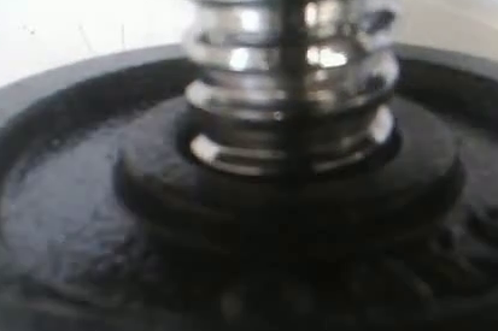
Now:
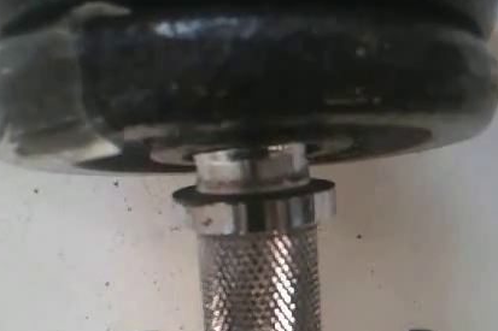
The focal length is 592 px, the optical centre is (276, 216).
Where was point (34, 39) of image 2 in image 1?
moved
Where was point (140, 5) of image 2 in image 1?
moved
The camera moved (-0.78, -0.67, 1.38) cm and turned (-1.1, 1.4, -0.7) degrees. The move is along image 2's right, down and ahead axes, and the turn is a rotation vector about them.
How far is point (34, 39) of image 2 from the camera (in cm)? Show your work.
In image 1: it moved, so can't triangulate
Depth ≈ 7.4 cm
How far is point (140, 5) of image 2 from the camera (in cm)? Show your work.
In image 1: it moved, so can't triangulate
Depth ≈ 7.0 cm
